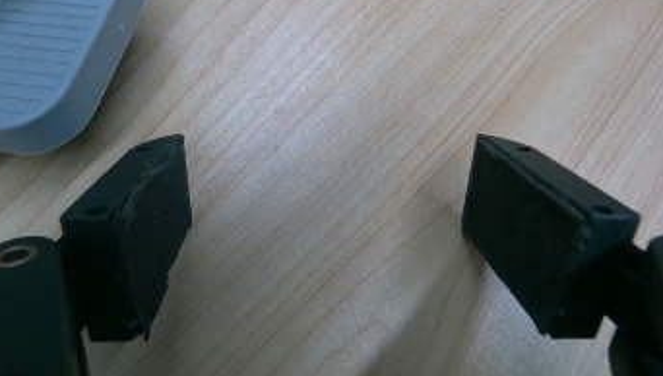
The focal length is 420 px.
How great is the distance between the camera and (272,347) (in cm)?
9.2

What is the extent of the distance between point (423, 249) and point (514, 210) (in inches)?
1.14

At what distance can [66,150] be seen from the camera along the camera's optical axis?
10.5 centimetres

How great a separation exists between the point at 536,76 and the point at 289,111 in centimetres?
7.5

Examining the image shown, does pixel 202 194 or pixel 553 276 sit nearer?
pixel 553 276

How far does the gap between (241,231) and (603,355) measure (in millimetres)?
86

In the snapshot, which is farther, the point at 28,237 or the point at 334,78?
the point at 334,78

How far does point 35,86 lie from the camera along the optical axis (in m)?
0.078

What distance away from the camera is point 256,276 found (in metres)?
0.098

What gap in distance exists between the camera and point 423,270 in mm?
102

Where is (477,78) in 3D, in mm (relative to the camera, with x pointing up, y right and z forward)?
(33, 43, 128)

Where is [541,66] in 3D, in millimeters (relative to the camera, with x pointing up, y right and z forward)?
(37, 64, 132)

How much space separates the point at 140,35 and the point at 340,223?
0.084m

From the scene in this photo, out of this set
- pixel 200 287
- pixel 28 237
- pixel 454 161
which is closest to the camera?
pixel 28 237

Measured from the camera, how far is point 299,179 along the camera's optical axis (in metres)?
0.109

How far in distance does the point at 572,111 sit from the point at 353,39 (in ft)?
0.221

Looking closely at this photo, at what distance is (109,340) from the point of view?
7.0cm

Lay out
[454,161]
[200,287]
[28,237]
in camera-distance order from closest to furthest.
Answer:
[28,237]
[200,287]
[454,161]

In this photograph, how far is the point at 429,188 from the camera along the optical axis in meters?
0.111

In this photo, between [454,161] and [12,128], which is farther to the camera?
[454,161]

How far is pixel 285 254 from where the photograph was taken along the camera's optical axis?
100mm

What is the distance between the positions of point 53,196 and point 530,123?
0.130 meters

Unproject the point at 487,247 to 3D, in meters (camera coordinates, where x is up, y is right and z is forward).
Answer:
(-0.012, 0.032, 0.089)
